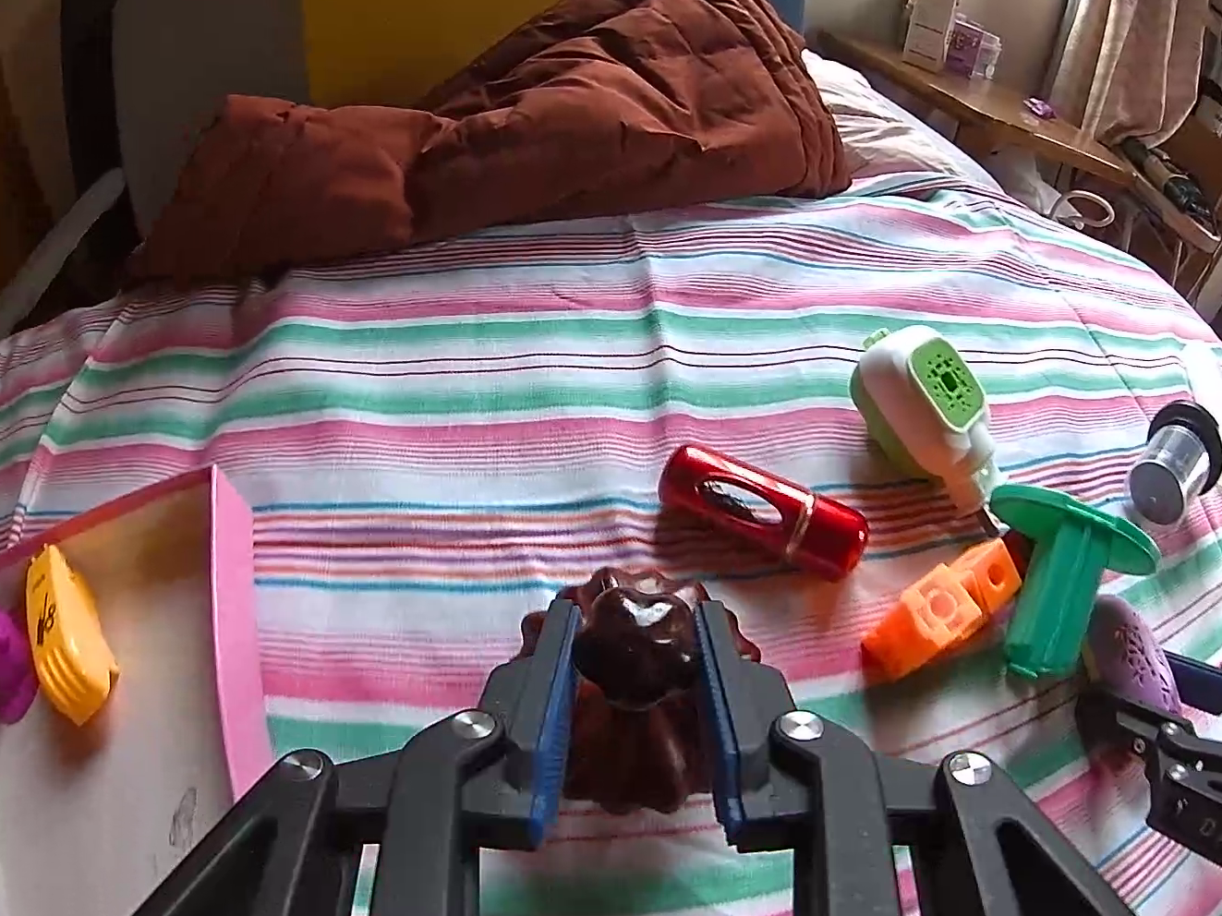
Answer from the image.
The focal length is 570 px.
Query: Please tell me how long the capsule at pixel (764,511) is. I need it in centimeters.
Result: 7.1
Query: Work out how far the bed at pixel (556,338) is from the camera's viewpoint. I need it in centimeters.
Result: 24.8
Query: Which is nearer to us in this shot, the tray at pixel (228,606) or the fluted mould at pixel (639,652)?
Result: fluted mould
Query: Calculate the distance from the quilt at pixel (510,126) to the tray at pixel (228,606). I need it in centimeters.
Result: 27.1
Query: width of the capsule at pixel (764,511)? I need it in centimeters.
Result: 2.4
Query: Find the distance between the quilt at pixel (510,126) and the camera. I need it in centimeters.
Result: 26.9
